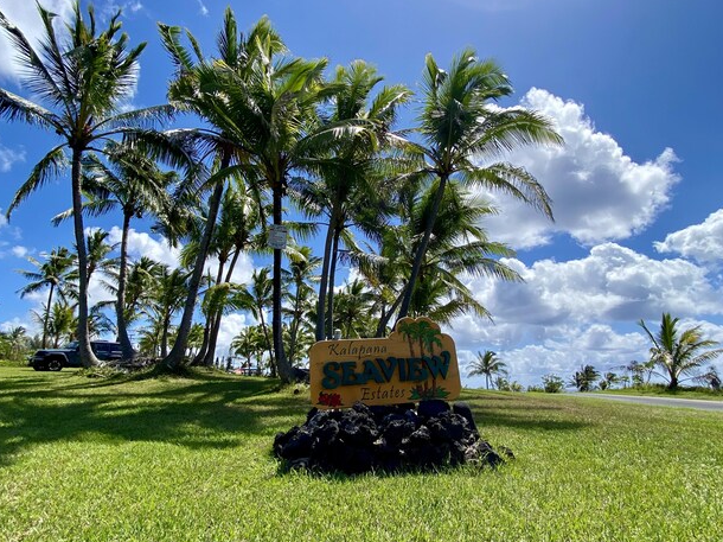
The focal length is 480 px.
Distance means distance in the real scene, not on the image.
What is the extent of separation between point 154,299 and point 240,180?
21461 millimetres

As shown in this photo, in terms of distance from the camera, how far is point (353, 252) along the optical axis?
1782cm

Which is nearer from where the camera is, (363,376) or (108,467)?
(108,467)

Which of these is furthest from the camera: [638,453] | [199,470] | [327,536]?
[638,453]

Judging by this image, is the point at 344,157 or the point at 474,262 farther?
the point at 474,262

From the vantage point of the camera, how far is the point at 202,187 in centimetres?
1299

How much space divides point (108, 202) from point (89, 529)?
2119 cm

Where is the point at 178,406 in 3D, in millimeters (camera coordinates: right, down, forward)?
(-3673, 2711, 9677)

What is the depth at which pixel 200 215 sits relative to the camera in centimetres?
2017

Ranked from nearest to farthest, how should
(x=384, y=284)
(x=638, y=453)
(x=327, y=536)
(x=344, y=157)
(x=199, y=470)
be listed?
(x=327, y=536) → (x=199, y=470) → (x=638, y=453) → (x=344, y=157) → (x=384, y=284)

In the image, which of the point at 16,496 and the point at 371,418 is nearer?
the point at 16,496

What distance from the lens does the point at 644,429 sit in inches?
291

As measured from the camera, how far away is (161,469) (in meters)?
4.53

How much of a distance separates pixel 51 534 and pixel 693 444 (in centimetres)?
695

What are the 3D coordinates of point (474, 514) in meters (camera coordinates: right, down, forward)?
(0.75, 1.60, 3.16)

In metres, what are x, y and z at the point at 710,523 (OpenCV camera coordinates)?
(2.23, 1.61, 3.05)

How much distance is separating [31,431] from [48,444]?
1130mm

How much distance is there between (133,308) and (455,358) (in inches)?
1265

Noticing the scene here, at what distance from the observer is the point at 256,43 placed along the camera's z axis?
13.6 metres

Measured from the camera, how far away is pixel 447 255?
19.3 m

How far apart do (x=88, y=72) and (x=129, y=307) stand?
74.6 feet

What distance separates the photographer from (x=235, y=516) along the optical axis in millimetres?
3163

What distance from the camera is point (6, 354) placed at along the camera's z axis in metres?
31.0
